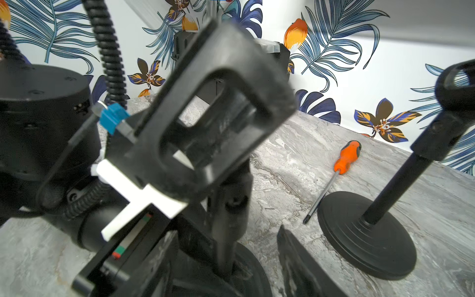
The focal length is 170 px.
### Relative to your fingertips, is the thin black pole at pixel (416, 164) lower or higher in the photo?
The thin black pole at pixel (416, 164) is higher in the photo.

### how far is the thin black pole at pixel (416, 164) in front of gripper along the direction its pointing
85 mm in the pointing direction.

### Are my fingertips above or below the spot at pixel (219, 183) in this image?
The fingertips appear below the spot at pixel (219, 183) in the image.

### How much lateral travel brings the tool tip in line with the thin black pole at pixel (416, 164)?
192 mm right or so.

